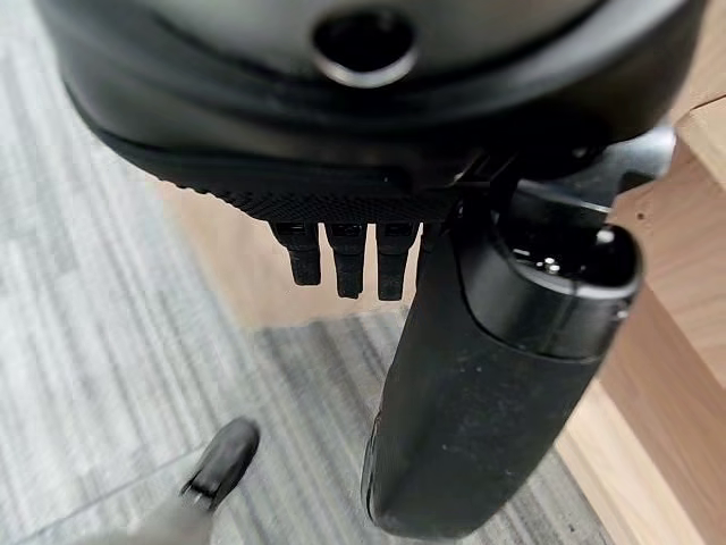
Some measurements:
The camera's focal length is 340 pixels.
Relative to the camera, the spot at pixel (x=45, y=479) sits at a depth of 0.491 m.
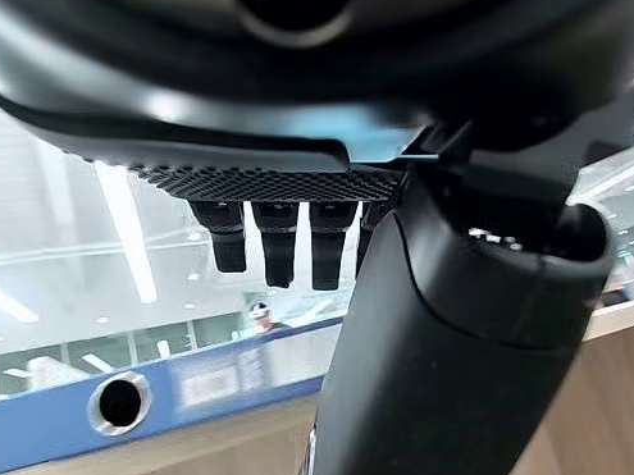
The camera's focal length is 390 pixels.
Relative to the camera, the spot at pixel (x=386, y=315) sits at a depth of 0.061 m.
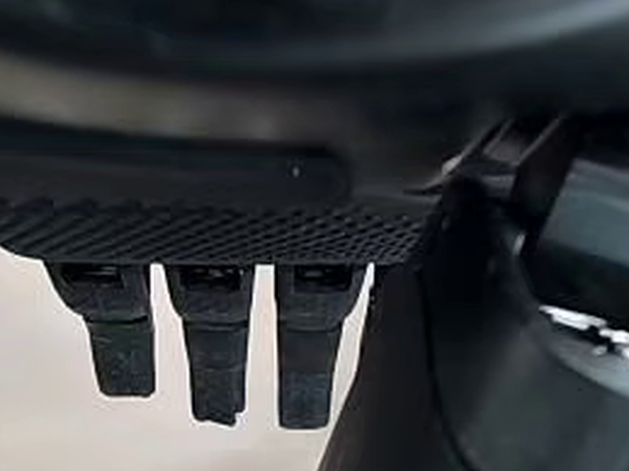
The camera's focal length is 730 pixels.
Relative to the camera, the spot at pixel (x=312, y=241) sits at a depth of 0.085 m.
